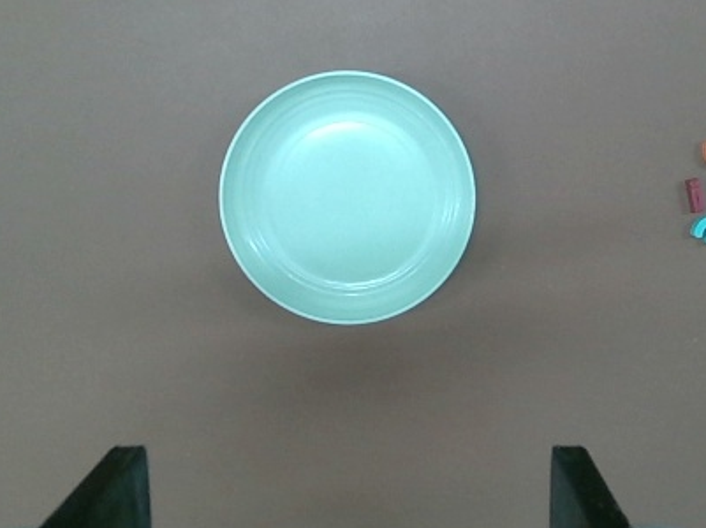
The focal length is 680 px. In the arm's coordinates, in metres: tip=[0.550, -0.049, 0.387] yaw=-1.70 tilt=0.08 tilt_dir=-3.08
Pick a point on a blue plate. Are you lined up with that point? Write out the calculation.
Blue plate: at (347, 182)
Going straight down, the gripper lands at: (374, 201)
Error right in the picture ~ -0.021 m
Error up in the picture ~ 0.016 m
Picture right, in the arm's axes = (cos(yaw), sin(yaw)) = (cos(-1.70), sin(-1.70)) = (-0.129, -0.992)
Picture up, in the arm's axes = (-sin(yaw), cos(yaw)) = (0.992, -0.129)
Move = error right * picture right + error up * picture up = -0.021 * (-0.129, -0.992) + 0.016 * (0.992, -0.129) = (0.019, 0.019) m
New position = tip + move = (0.550, -0.049) + (0.019, 0.019) = (0.569, -0.030) m
Distance to move = sqrt(0.019**2 + 0.019**2) = 0.027 m
Lined up (within 0.02 m)? 0.027 >= 0.02, so no
